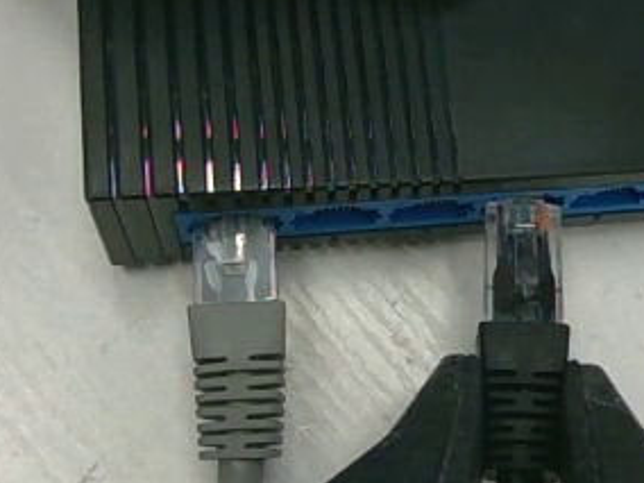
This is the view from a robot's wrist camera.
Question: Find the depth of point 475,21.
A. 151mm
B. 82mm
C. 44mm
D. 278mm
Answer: A

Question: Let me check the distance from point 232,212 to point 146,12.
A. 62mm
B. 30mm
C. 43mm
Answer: B

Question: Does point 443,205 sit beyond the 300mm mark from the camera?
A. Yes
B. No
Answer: B

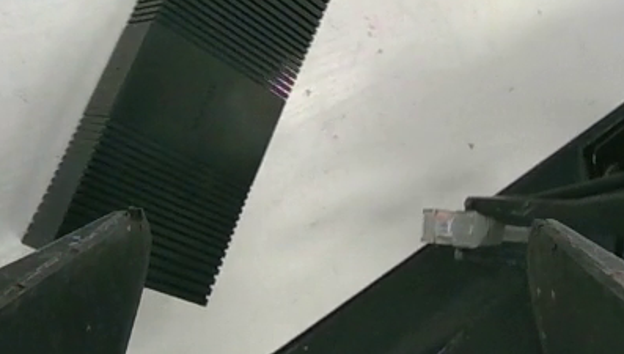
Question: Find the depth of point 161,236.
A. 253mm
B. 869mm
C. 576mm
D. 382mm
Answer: A

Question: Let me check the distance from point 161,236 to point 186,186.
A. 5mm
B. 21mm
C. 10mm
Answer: B

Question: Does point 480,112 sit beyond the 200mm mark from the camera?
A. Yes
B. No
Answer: A

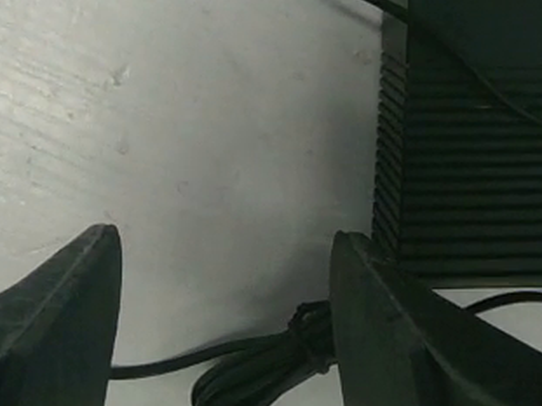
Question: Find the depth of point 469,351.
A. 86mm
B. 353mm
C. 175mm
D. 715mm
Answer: A

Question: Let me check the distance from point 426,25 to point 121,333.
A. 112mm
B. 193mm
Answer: A

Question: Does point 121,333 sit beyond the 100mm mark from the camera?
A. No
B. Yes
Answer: B

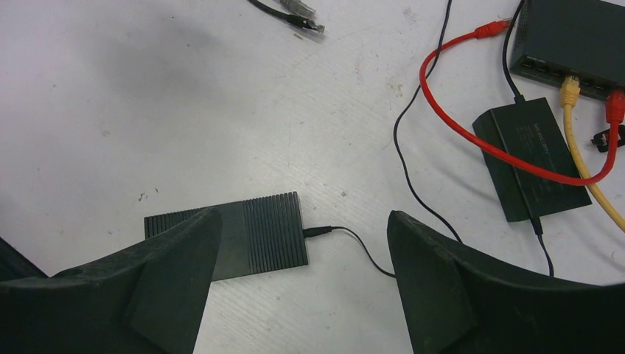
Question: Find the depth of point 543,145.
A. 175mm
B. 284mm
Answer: B

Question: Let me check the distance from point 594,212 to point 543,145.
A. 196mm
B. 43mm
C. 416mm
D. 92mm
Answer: D

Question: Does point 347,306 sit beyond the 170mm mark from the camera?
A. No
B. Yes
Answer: B

